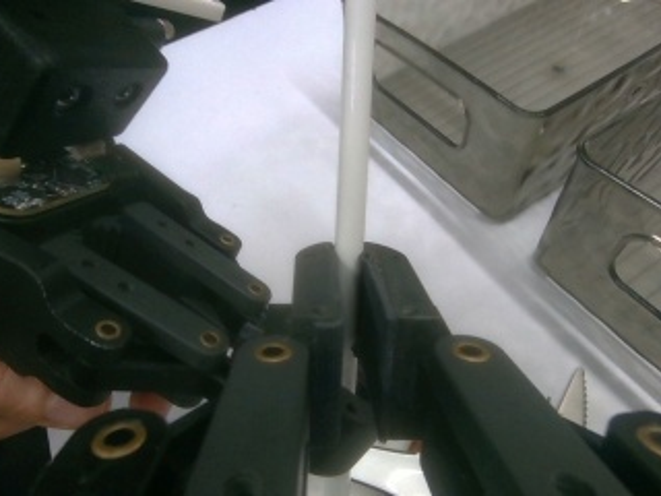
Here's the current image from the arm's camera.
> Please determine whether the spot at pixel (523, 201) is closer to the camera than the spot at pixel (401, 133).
yes
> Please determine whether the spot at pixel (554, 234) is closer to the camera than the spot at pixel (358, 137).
no
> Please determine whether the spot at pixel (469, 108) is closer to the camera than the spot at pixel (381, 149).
yes
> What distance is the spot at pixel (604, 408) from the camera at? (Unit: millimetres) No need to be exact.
roughly 197 millimetres
